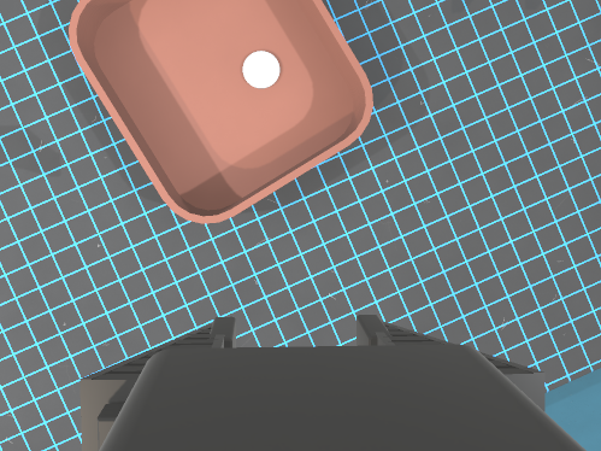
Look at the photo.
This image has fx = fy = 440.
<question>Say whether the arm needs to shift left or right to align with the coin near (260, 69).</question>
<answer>Left, judging by the image.</answer>
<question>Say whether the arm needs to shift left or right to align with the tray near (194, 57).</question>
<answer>Left, judging by the image.</answer>
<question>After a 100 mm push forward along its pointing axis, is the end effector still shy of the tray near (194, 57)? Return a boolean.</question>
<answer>True</answer>
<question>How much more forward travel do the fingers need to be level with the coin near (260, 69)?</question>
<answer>About 16.4 cm, forward only.</answer>
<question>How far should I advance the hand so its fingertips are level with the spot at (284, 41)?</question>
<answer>The spot at (284, 41) is 16.7 cm ahead.</answer>
